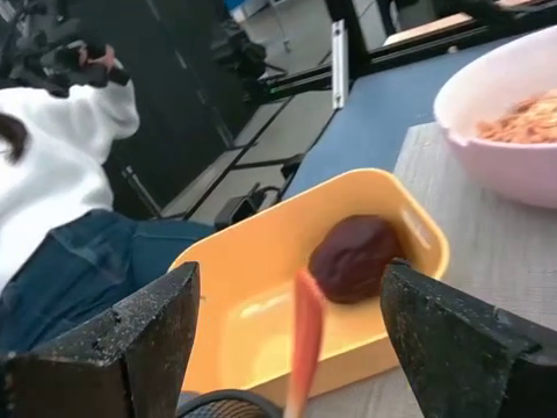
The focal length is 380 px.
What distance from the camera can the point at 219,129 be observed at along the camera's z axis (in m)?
2.80

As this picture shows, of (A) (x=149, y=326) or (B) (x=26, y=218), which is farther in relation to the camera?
(B) (x=26, y=218)

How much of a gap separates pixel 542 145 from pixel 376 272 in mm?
128

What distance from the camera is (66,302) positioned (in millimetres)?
544

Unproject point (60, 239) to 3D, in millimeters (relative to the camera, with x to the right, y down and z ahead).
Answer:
(-350, 49, 576)

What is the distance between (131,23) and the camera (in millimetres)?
2209

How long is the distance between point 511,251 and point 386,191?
0.325 ft

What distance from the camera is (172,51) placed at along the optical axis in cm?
243.5

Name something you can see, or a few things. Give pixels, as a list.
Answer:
- orange-handled utensil (303,338)

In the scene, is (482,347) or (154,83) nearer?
(482,347)

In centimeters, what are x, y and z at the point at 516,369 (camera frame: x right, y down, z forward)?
(3.7, 2.5, 6.0)

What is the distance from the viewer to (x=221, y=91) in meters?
2.78

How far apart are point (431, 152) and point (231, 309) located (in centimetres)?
27.1

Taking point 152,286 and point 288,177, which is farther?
point 288,177

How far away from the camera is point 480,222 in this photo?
0.32 meters

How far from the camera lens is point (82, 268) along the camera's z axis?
1.868 ft

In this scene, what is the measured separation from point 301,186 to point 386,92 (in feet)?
0.76

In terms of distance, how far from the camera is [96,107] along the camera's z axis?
30.63 inches
